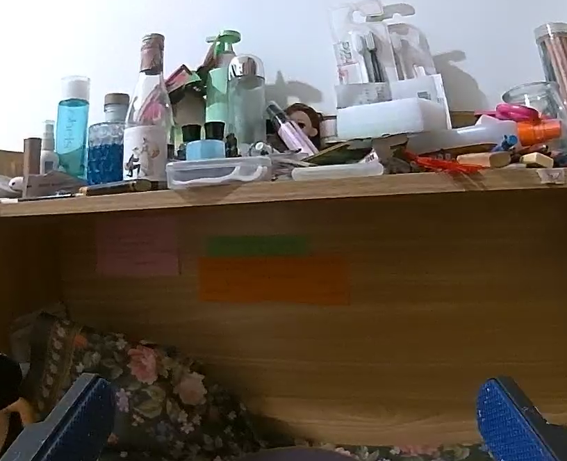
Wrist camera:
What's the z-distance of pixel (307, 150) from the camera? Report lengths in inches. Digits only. 16.7
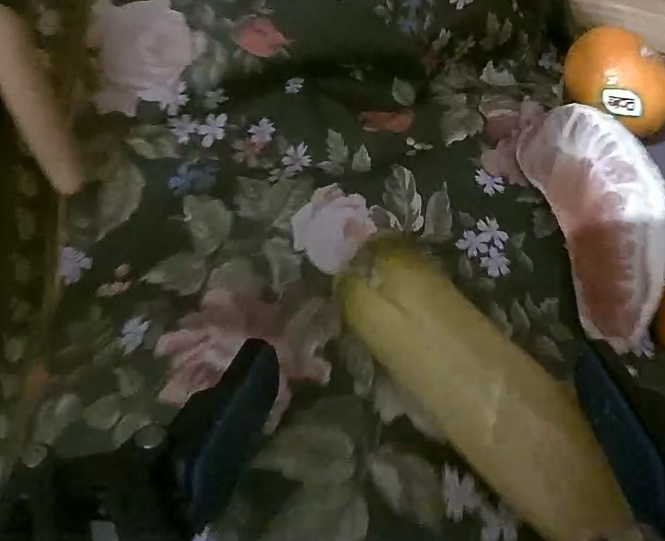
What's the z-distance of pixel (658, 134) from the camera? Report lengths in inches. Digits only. 7.6
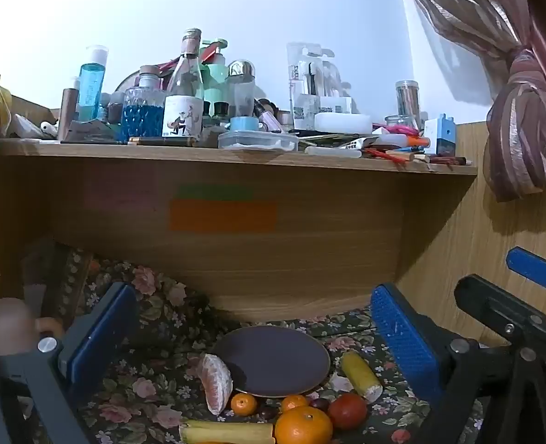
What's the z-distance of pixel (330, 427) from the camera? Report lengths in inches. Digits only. 9.9
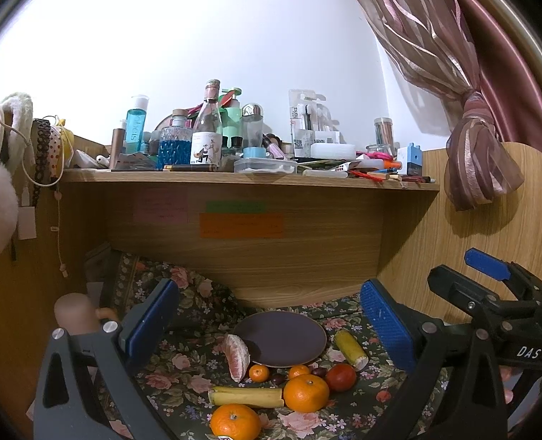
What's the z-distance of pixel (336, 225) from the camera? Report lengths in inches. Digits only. 22.4
